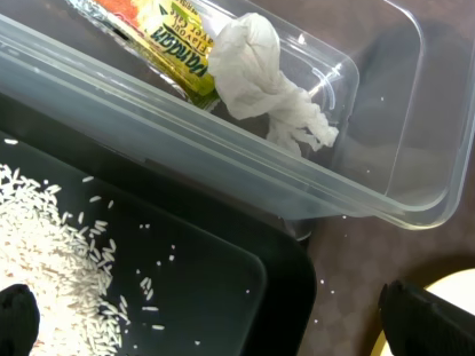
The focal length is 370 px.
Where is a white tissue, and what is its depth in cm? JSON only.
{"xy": [255, 89], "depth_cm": 19.3}
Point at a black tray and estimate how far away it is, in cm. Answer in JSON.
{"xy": [235, 286], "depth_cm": 21.5}
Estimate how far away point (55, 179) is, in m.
0.20
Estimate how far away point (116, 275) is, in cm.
20.1
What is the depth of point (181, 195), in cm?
20.4
